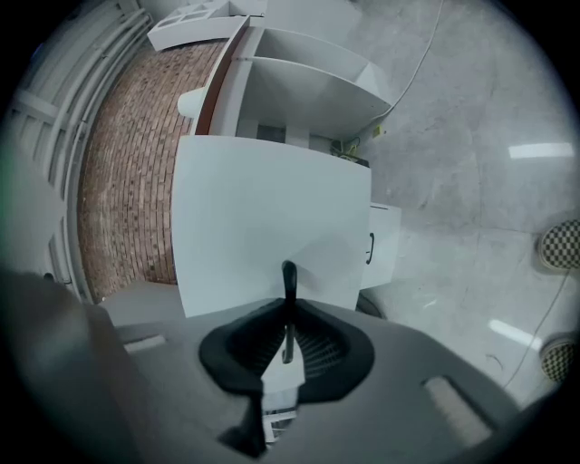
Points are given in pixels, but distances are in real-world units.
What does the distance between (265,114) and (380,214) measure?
0.789 meters

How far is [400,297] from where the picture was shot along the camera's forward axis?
0.462m

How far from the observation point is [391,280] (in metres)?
0.522

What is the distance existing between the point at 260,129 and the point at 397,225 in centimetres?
98.2

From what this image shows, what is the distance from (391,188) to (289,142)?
631mm

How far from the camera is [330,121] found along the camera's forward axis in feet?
2.163

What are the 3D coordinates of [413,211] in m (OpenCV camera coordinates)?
(0.485, -0.083, 0.432)

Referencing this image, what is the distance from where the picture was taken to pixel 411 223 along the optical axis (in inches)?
17.32

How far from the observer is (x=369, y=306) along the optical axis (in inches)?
24.78

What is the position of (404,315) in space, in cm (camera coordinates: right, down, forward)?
(47.6, 34.6, 42.3)

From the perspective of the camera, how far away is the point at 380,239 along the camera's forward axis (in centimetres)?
47.4

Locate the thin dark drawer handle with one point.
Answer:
(290, 280)

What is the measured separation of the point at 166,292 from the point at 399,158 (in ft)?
4.675

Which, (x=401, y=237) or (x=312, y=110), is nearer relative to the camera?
(x=401, y=237)

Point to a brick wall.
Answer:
[122,168]

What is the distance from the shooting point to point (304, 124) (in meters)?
0.717

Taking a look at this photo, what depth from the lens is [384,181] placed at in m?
0.572

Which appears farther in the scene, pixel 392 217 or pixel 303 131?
pixel 303 131

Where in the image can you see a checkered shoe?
[559,245]

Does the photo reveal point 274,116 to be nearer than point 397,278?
No
